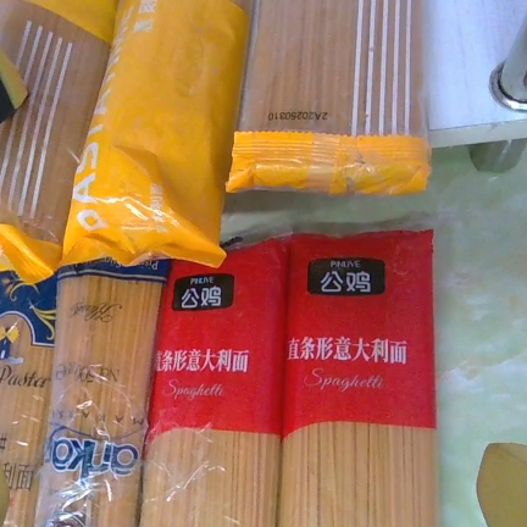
Suppose the yellow spaghetti pack seen at (154, 162) is to be moved into the red pack seen at (360, 355)'s column of the photo. Is the needed shift toward the right?
A) no B) yes
B)
To grab the red pack seen at (360, 355) from the side while staying clear of the yellow spaghetti pack seen at (154, 162), approach from its left or right side, camera's view?
A) left B) right
B)
